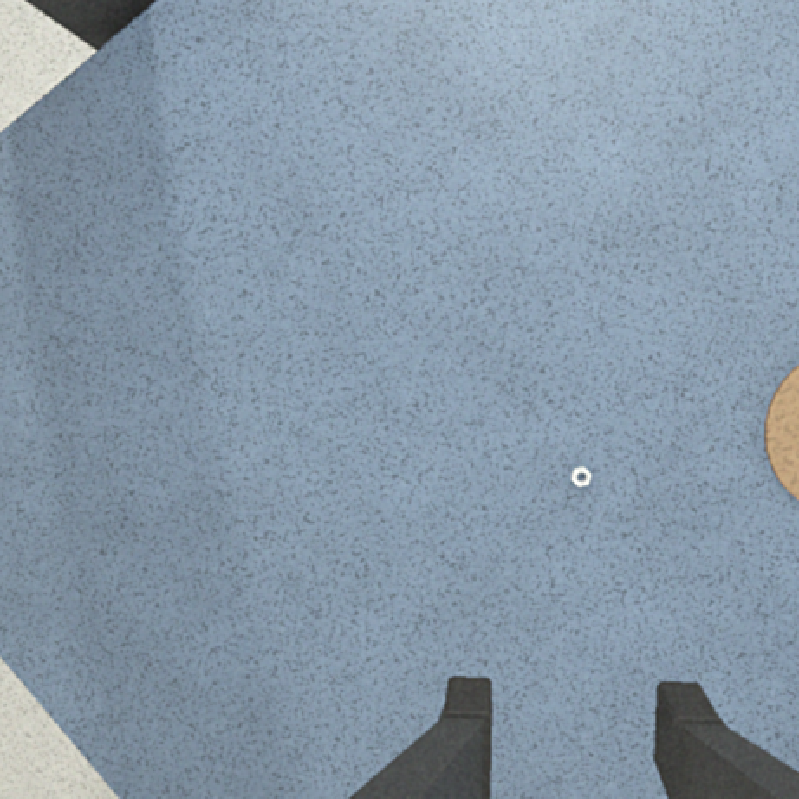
What lateral correction lines the TCP up with the nut seen at (584,480) in cm? 3.6 cm right
Tell me the end-effector-frame translation to the spot at pixel (711,32). In cm, please. 10.3 cm right / 24.7 cm up / 27.0 cm forward
How far should the hand move laterally to line up with the spot at pixel (647,78) in cm? 6.8 cm right
If the end effector travels 19 cm straight along where it's pointed, does it stop short of the nut seen at (584,480)? True or false? true
What's the left-right separation from the fingertips to the spot at pixel (307,194) in cm? 12.1 cm left
Distance the end effector must still advance to draw even with the spot at pixel (647,78) in cm? 27.0 cm
